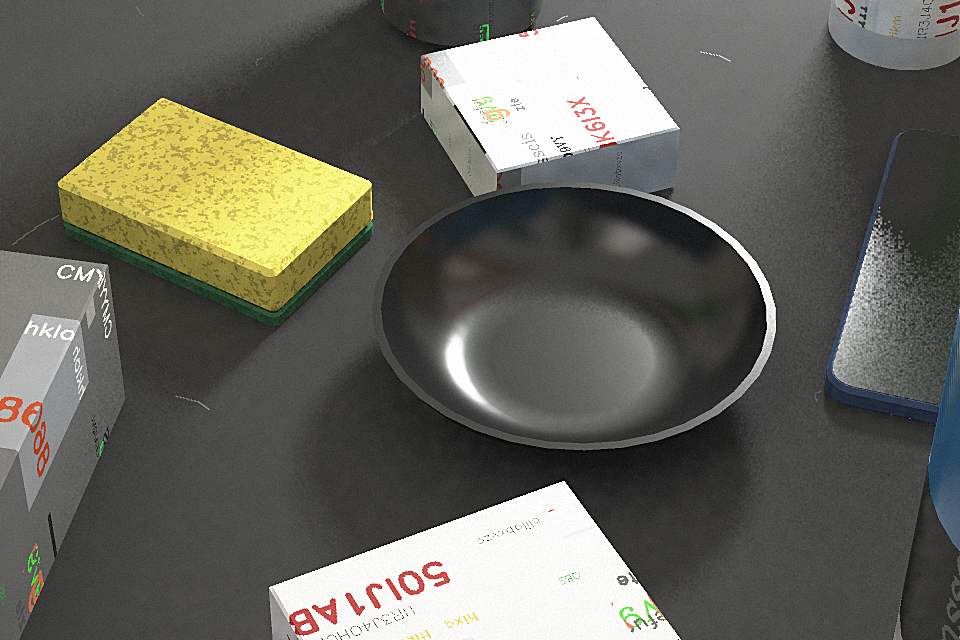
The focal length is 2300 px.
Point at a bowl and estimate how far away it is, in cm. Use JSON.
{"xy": [574, 317], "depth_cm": 79.1}
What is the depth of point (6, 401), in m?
0.677
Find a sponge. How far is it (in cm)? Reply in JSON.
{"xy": [217, 210], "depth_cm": 79.9}
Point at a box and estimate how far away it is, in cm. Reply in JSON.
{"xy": [548, 112], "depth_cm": 83.9}
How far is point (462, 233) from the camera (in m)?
0.800
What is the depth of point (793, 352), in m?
0.785
